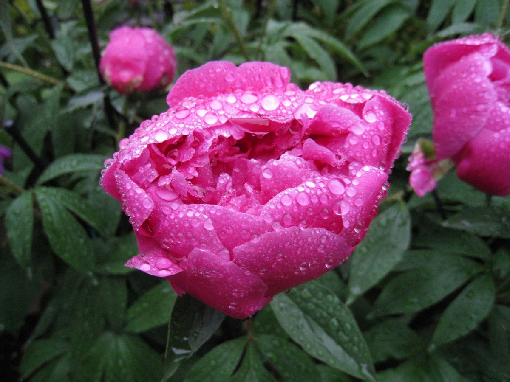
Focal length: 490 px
lens-to-peony bud at x=137, y=60 distance (cm): 27.4
deeper of the green leaf at x=425, y=285 and the pink flower petal at x=291, y=256: green leaf
pixel x=190, y=143 camera range (cm): 17.9
pixel x=298, y=199 camera range (cm): 16.3
